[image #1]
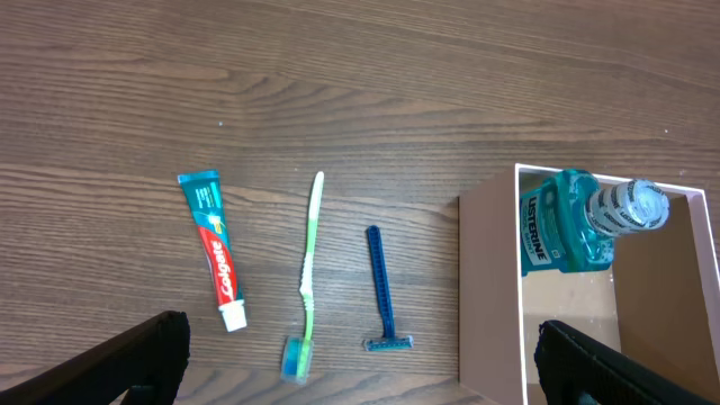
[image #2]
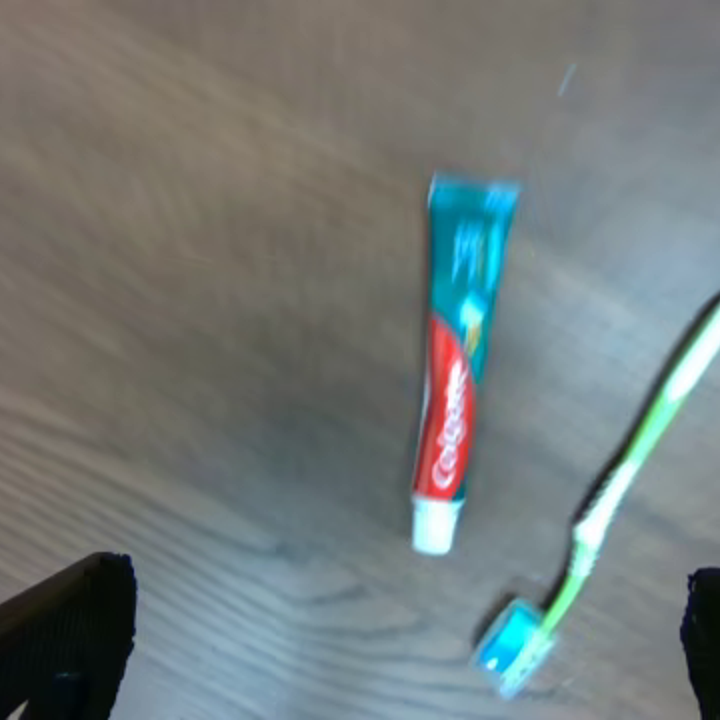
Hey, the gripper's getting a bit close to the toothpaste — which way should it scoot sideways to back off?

Left

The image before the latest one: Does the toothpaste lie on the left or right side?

Left

